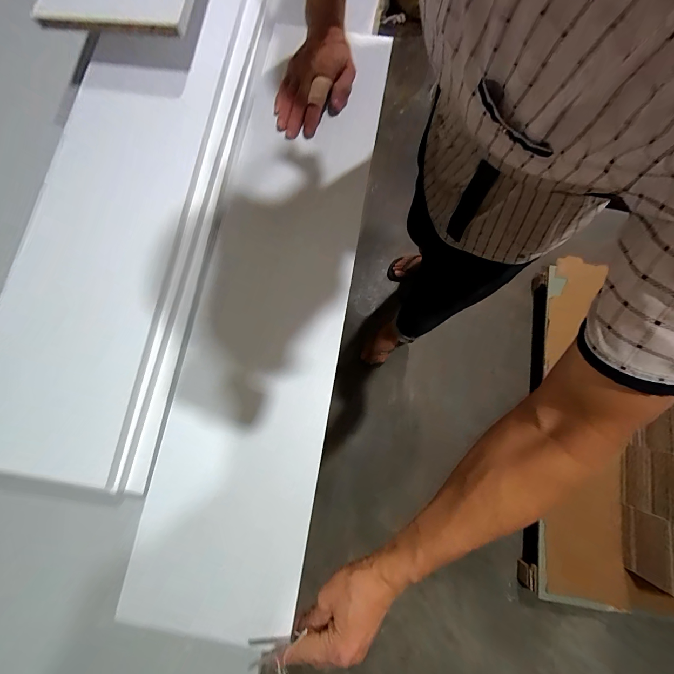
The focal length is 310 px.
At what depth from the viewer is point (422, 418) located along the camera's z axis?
1328 millimetres

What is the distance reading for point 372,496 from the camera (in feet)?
3.912

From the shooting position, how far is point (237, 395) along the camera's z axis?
1.306 feet

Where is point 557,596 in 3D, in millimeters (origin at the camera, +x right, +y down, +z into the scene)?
(754, 888, 1043)

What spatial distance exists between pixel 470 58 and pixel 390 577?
0.458 m

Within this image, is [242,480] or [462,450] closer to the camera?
[242,480]

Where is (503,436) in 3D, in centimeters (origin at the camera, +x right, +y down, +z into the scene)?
(16.2, 9.8, 30.0)

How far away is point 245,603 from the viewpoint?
35.2 cm

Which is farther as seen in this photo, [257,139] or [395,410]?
[395,410]

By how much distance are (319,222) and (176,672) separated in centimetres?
57.7

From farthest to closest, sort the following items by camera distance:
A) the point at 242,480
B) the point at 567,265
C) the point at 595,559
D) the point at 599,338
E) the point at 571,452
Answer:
the point at 567,265 > the point at 595,559 > the point at 242,480 > the point at 571,452 > the point at 599,338

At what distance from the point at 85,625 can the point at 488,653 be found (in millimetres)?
1427

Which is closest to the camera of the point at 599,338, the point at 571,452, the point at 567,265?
the point at 599,338

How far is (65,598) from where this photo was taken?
38.7cm

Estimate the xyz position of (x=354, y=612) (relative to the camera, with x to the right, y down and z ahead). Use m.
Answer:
(0.018, 0.278, 0.311)

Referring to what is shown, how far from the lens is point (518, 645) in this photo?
1.128 metres

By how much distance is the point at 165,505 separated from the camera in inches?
14.60

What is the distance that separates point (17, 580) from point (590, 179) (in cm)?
71.3

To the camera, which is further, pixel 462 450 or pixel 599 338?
pixel 462 450

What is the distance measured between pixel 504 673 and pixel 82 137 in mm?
1929

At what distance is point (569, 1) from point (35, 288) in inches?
24.43

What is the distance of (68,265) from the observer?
48.9cm

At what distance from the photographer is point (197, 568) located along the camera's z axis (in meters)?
0.364
